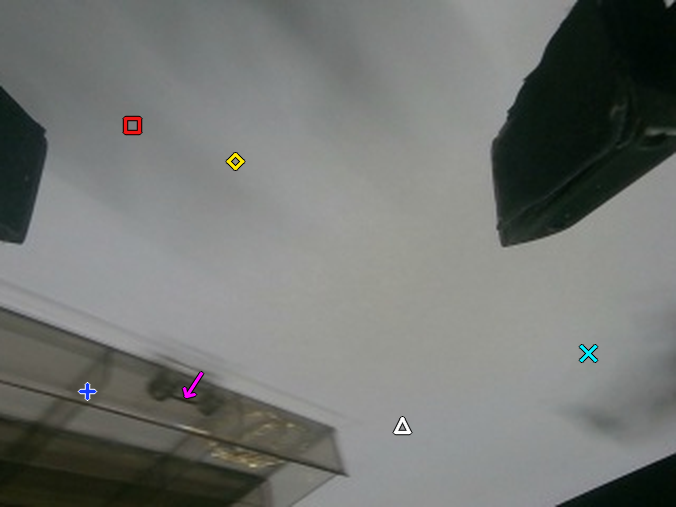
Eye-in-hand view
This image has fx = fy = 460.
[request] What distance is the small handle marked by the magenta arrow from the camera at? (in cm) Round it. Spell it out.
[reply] Twenty centimetres
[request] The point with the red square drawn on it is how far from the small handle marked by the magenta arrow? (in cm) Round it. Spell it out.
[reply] Twelve centimetres
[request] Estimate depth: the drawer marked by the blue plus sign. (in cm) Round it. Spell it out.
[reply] Seventeen centimetres
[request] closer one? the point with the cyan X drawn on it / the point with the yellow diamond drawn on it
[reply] The point with the yellow diamond drawn on it
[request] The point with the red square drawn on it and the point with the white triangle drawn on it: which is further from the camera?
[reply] The point with the white triangle drawn on it
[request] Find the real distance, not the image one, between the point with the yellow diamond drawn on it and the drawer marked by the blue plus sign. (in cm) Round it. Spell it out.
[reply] Eleven centimetres
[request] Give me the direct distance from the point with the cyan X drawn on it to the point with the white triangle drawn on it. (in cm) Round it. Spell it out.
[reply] Thirteen centimetres
